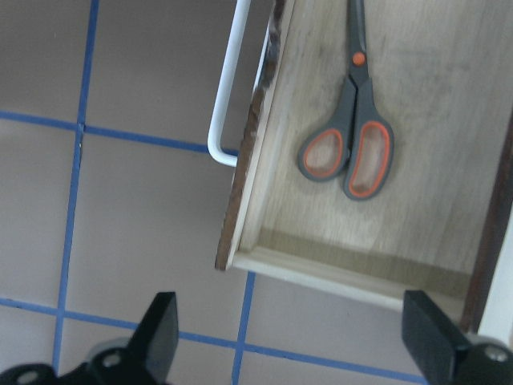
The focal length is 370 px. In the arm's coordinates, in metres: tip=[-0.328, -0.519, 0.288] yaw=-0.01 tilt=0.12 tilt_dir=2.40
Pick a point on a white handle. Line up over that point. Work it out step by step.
White handle: pixel (218, 154)
Going straight down, the gripper lands at: (289, 256)
Gap right in the picture ≈ -0.056 m
Gap up in the picture ≈ 0.085 m
Picture right, in the arm's axes = (cos(yaw), sin(yaw)) = (cos(-0.01), sin(-0.01)) = (1.000, -0.010)
Picture up, in the arm's axes = (-sin(yaw), cos(yaw)) = (0.010, 1.000)
Move = gap right × picture right + gap up × picture up = -0.056 × (1.000, -0.010) + 0.085 × (0.010, 1.000) = (-0.055, 0.086) m
Goal = tip + move = (-0.328, -0.519) + (-0.055, 0.086) = (-0.383, -0.433) m
Distance to move = √((-0.055)² + 0.086²) = 0.102 m
Lined up to begin with (within 0.02 m)? 0.102 ≥ 0.02, so no
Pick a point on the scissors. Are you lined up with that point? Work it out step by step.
Scissors: pixel (355, 138)
Going straight down, the gripper lands at: (289, 256)
Gap right in the picture ≈ 0.054 m
Gap up in the picture ≈ 0.098 m
Picture right, in the arm's axes = (cos(yaw), sin(yaw)) = (cos(-0.01), sin(-0.01)) = (1.000, -0.010)
Picture up, in the arm's axes = (-sin(yaw), cos(yaw)) = (0.010, 1.000)
Move = gap right × picture right + gap up × picture up = 0.054 × (1.000, -0.010) + 0.098 × (0.010, 1.000) = (0.055, 0.097) m
Goal = tip + move = (-0.328, -0.519) + (0.055, 0.097) = (-0.273, -0.422) m
Distance to move = √(0.055² + 0.097²) = 0.112 m
Lined up (within 0.02 m)? 0.112 ≥ 0.02, so no
